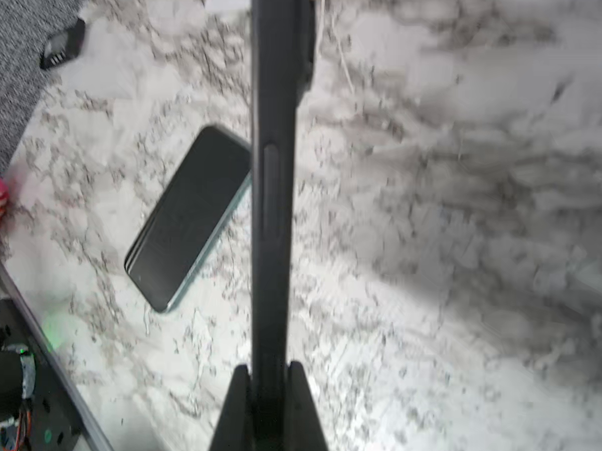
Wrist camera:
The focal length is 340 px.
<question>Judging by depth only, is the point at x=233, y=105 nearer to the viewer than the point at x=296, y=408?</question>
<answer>Nope</answer>
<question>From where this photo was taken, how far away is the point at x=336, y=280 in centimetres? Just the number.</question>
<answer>22.7</answer>
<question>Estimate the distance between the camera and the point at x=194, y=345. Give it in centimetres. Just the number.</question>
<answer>26.3</answer>
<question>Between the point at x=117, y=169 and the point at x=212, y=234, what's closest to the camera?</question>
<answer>point at x=212, y=234</answer>
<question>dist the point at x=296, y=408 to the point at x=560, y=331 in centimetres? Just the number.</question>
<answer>16.1</answer>
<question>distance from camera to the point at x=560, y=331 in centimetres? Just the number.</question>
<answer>18.1</answer>
